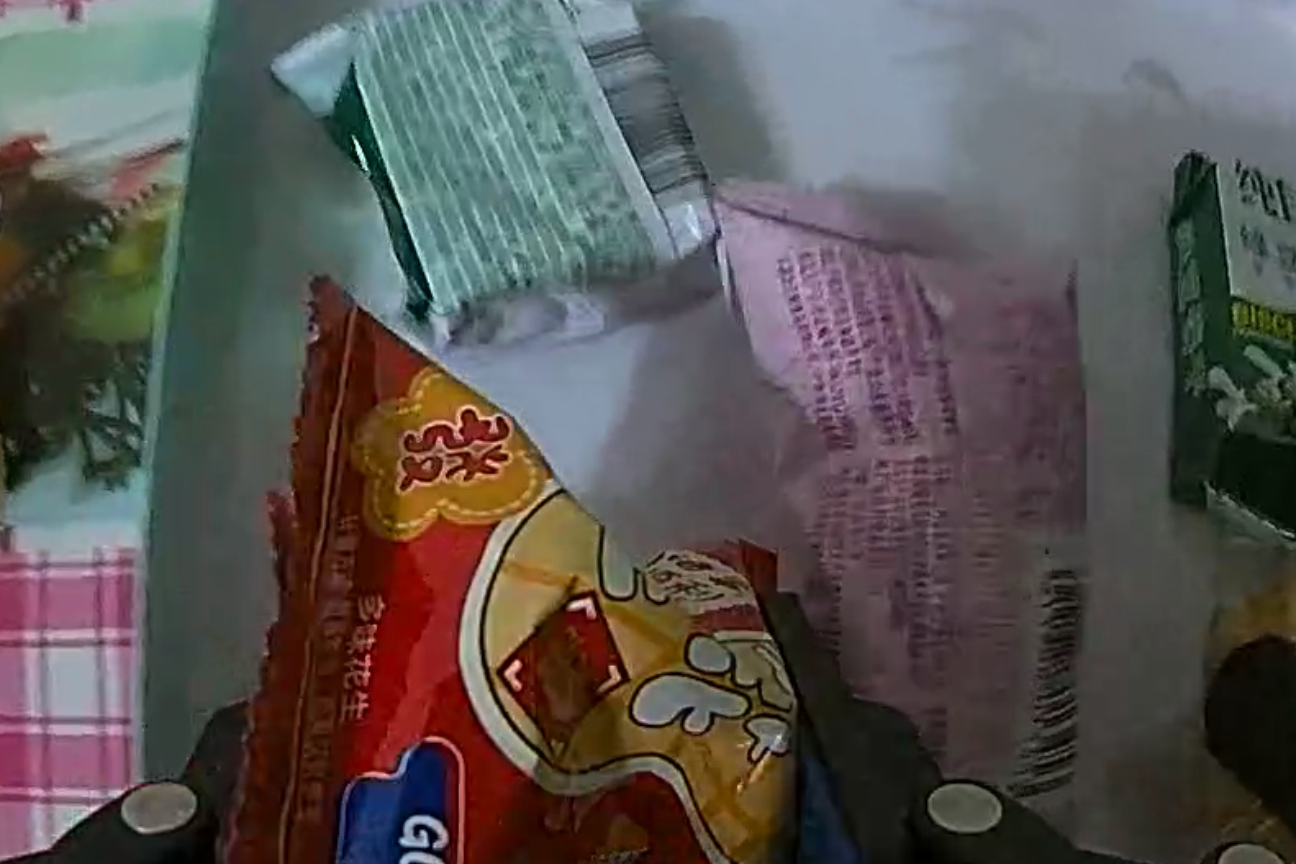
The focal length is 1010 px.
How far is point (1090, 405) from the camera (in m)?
0.17
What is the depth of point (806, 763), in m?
0.09
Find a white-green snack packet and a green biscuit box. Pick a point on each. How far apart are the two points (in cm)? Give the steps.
White-green snack packet: pixel (513, 127), depth: about 15.3 cm
Green biscuit box: pixel (1277, 415), depth: about 14.2 cm
Difference in the image plane: about 14.0 cm
Depth difference = 15.3 - 14.2 = 1.1 cm
Straight-line distance = sqrt(difference in the image plane^2 + depth difference^2) = sqrt(14.0^2 + 1.1^2) = 14.0 cm
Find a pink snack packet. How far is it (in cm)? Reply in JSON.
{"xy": [931, 379], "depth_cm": 12.3}
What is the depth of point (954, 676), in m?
0.11
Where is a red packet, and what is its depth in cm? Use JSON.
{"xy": [513, 735], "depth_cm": 7.6}
